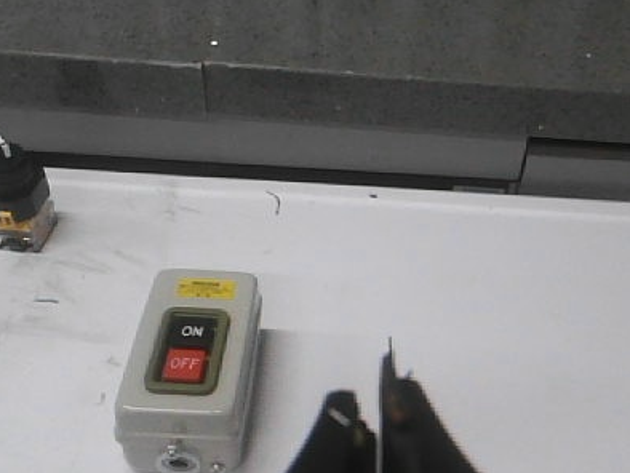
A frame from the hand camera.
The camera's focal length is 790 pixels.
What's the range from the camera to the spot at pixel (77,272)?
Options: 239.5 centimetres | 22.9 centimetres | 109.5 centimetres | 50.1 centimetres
50.1 centimetres
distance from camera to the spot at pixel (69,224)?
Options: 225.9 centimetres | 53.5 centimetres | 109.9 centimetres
53.5 centimetres
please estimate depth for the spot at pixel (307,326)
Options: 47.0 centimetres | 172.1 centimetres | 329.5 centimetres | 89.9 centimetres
47.0 centimetres
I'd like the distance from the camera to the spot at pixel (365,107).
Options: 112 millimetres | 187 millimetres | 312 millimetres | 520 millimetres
520 millimetres
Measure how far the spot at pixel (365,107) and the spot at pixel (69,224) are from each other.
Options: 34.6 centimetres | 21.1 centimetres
21.1 centimetres
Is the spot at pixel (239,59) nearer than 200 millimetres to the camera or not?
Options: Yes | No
No
